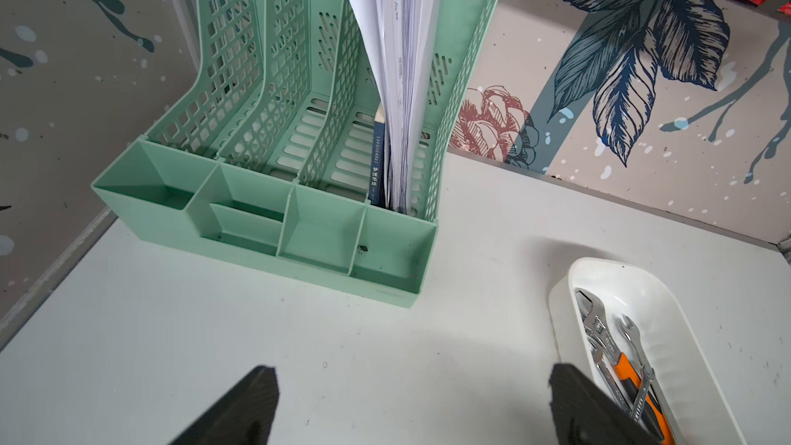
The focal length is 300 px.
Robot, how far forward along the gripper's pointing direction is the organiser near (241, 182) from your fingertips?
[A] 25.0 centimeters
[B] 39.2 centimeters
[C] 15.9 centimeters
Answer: [A]
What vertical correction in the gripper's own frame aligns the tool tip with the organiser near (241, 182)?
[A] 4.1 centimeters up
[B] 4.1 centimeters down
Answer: [B]
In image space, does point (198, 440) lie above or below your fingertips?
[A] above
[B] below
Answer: [B]
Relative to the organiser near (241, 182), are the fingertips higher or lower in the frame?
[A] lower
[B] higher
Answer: [A]
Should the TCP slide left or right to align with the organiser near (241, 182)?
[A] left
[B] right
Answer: [A]
